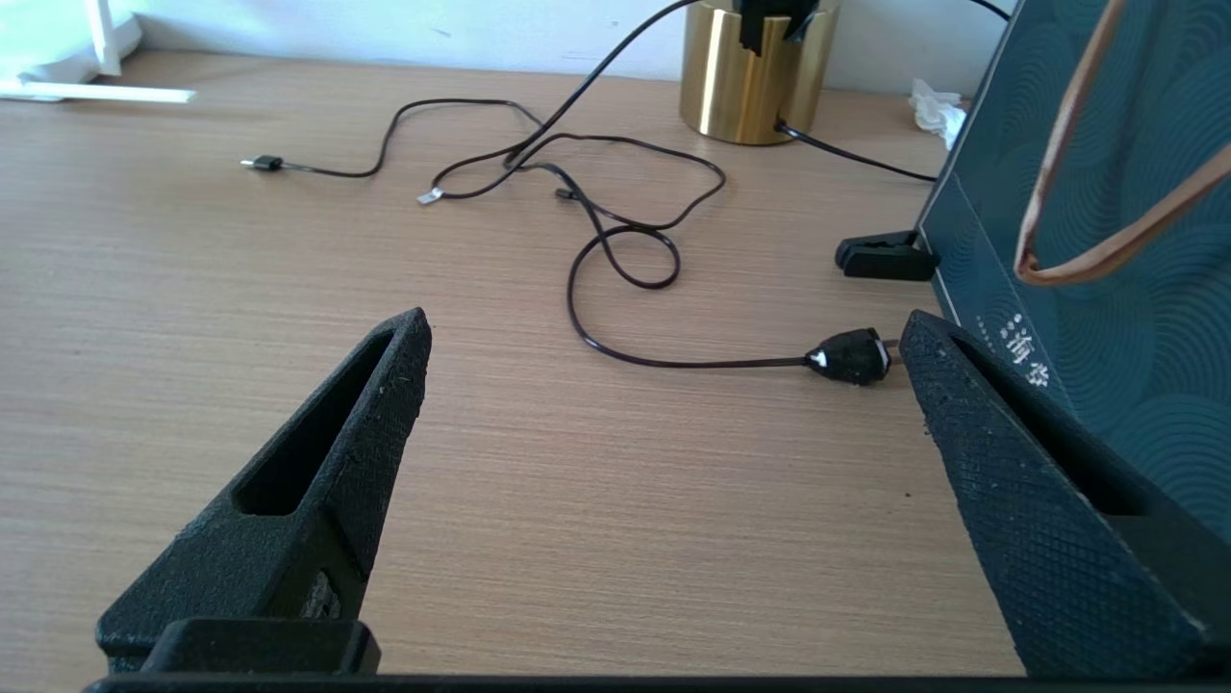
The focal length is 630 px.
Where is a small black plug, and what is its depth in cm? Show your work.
Position in the image: (848, 359)
Edge pixels: (812, 369), (887, 351)
Apparent size = sqrt((887 - 812)^2 + (369 - 351)^2) = 77 px
Actual size ≈ 4.3 cm
Distance from the camera = focal length * actual size / apparent size = 630 * 4.3 / 77 = 35.2 cm
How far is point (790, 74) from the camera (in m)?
0.522
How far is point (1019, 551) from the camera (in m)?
0.086
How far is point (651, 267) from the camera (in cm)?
43.3
